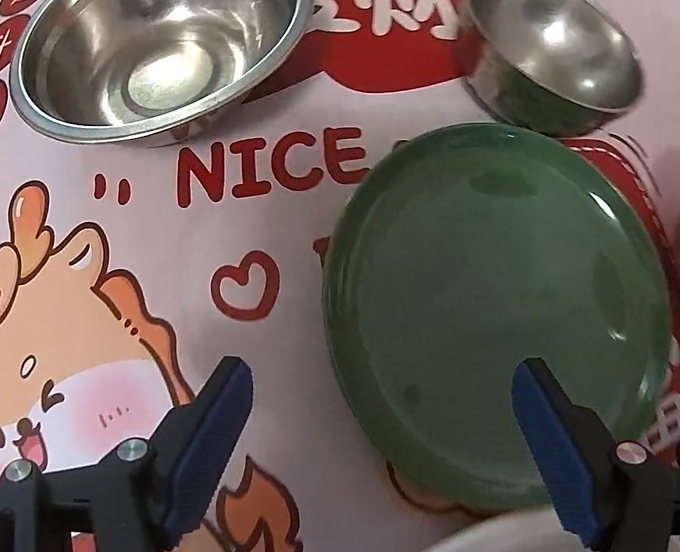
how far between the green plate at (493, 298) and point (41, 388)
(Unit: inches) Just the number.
8.3
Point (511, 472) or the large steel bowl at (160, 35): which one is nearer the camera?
point (511, 472)
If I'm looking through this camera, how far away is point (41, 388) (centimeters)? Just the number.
15.7
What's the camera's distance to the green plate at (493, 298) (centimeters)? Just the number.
18.6
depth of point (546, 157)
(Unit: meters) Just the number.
0.192
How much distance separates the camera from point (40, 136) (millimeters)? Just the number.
189
